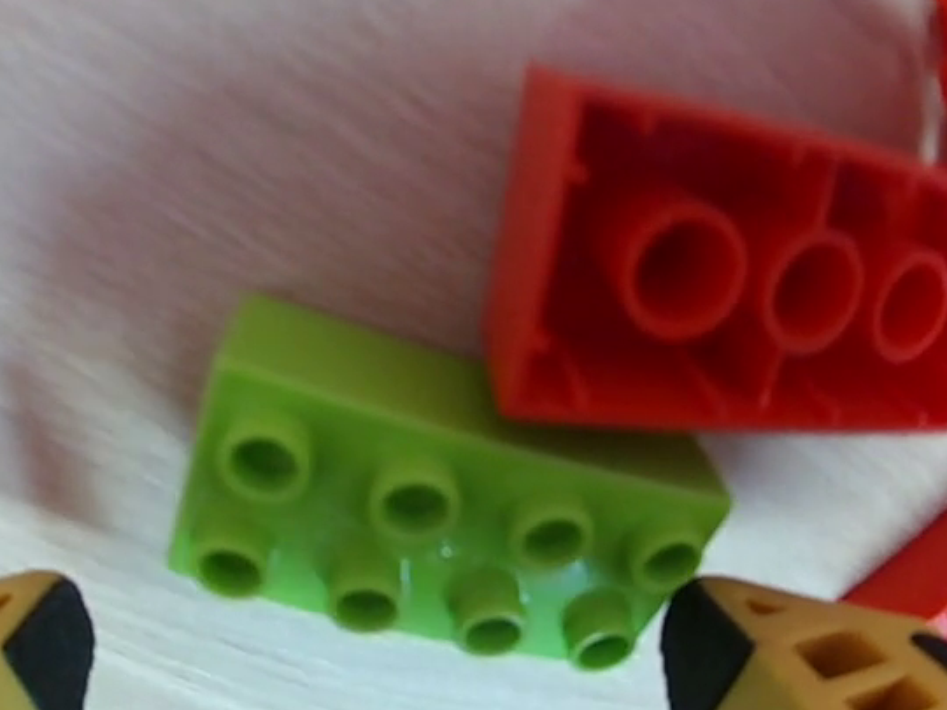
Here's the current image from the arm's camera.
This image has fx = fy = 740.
If a bug swapped left and right in a detector, which object would it wrongly call the left one, the upturned red lego at pixel 747,262 or the green lego at pixel 442,511?
=> The upturned red lego.
If a finger tracing straight across the picture must touch the upturned red lego at pixel 747,262 before the green lego at pixel 442,511, does it start from the right or left?
=> Right.
